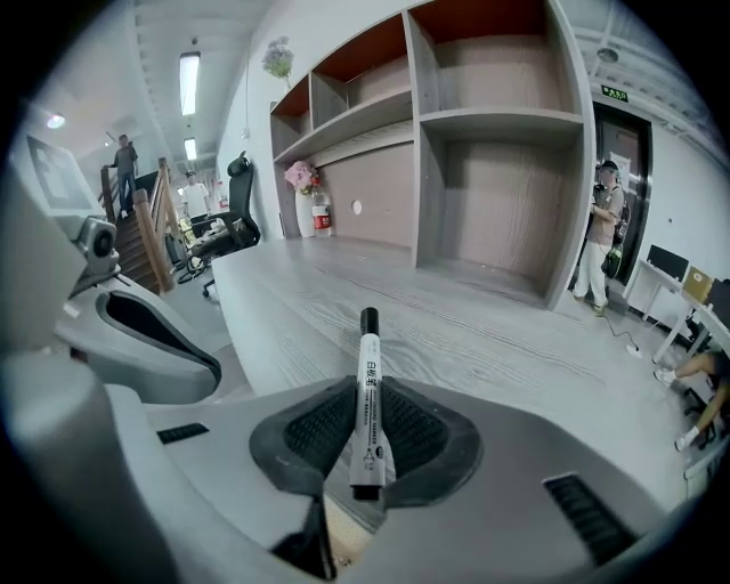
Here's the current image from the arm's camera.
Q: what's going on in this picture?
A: a gripper holds a whiteboard marker over a wood-grain desk with empty shelves, while a few people stand or sit around the office behind it.
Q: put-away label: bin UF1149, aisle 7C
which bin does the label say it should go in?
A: it should go in bin UF1149.
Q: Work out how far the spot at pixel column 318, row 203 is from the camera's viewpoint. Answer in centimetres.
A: Estimated at 61.5 centimeters.
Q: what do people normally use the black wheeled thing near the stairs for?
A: sitting at a desk
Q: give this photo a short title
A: gripper at a desk with shelves
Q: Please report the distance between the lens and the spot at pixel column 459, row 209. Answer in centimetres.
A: I'd estimate 33.6 centimeters.
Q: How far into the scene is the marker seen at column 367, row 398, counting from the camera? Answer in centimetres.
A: Roughly 10.1 centimeters from the viewpoint.
